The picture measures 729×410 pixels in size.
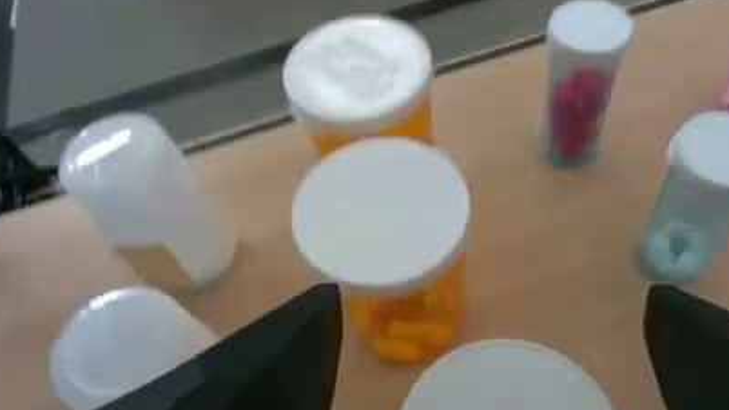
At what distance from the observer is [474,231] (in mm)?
214

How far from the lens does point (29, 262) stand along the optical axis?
9.51 inches

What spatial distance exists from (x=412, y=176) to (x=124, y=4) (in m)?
1.953

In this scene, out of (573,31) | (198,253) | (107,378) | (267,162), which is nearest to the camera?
(107,378)

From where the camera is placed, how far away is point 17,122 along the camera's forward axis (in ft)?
5.378

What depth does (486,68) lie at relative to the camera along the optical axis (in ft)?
0.847

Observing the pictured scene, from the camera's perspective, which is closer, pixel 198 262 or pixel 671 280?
pixel 671 280

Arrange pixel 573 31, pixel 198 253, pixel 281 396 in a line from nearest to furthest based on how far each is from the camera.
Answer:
pixel 281 396 → pixel 573 31 → pixel 198 253

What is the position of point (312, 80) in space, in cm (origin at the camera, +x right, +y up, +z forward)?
(-1.5, 3.7, 17.8)

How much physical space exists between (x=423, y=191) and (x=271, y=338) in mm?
74

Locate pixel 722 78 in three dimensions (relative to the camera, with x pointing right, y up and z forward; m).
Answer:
(0.153, 0.054, 0.233)

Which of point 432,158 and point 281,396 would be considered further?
point 432,158

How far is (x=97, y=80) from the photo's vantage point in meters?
1.689

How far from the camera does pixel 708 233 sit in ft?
0.529

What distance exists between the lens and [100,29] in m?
1.812

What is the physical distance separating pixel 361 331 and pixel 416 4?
5.229 ft

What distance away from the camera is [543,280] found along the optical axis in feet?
0.652

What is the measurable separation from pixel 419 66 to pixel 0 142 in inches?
9.63

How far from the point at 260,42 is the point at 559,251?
157.9cm

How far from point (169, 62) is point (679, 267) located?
1.677 meters

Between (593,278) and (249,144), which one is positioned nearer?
(593,278)

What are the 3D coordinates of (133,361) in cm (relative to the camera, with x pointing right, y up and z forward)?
(-5.3, -3.7, 14.4)

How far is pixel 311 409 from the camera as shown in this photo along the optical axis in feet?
0.295
